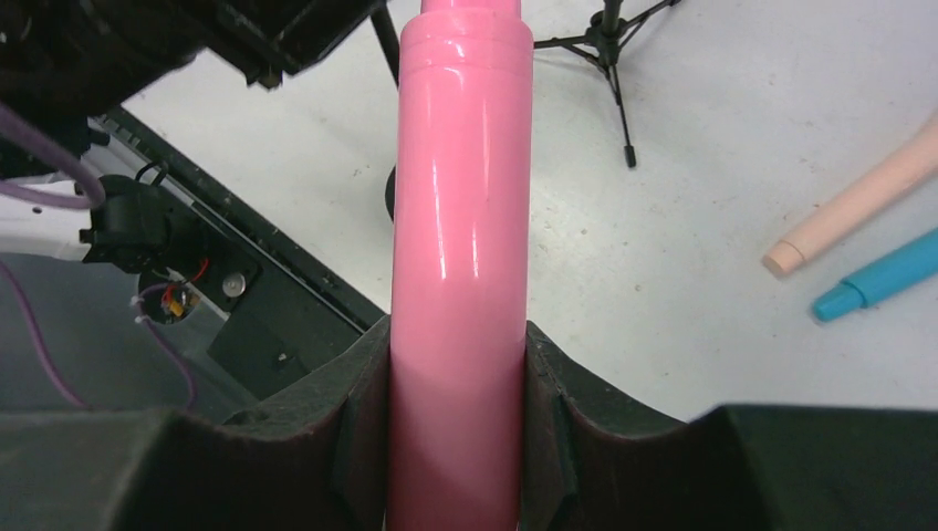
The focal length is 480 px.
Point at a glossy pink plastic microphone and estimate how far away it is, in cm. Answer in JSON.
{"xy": [467, 43], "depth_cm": 10.1}
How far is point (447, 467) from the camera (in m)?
0.103
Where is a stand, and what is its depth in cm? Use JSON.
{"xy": [611, 32], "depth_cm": 44.5}
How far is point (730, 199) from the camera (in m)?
0.476
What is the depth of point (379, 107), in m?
0.571
